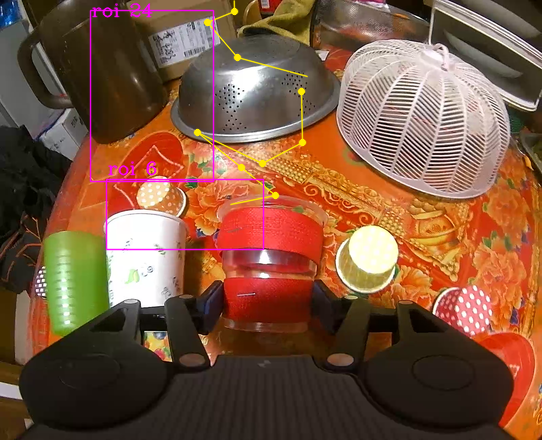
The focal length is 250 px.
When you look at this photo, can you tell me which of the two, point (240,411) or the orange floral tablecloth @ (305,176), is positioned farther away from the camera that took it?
the orange floral tablecloth @ (305,176)
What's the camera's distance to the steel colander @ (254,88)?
0.262 metres
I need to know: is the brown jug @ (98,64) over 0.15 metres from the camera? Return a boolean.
true
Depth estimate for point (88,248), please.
0.166 metres
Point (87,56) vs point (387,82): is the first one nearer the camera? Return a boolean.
false
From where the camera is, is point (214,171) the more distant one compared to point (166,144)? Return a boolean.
false
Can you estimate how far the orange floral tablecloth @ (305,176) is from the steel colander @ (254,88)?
0.124 metres
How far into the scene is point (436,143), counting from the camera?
0.170 metres
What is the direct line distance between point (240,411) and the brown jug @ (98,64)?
0.398 metres
